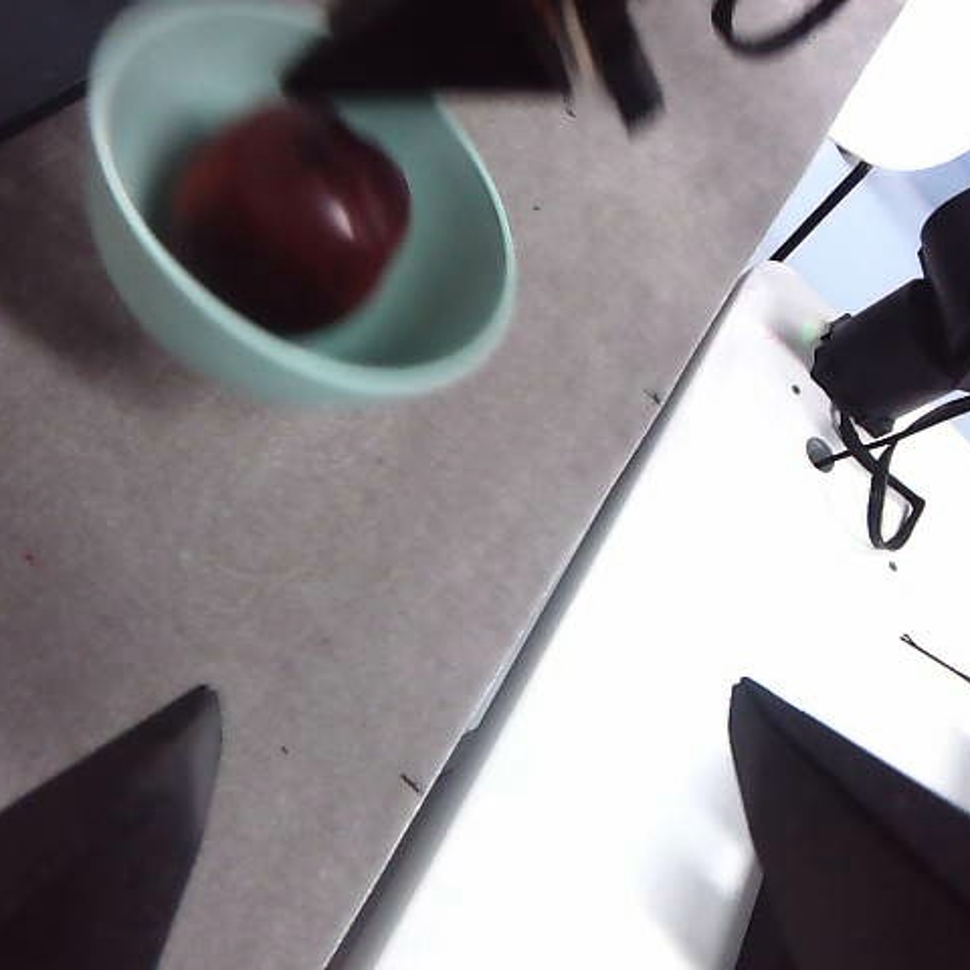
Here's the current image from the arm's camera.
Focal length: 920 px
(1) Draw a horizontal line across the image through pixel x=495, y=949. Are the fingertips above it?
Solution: Yes.
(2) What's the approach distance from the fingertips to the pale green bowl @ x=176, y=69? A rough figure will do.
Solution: About 7 inches, forward only.
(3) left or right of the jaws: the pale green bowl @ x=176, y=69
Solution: Pretty sure it's left.
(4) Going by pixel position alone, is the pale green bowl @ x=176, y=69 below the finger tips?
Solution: No.
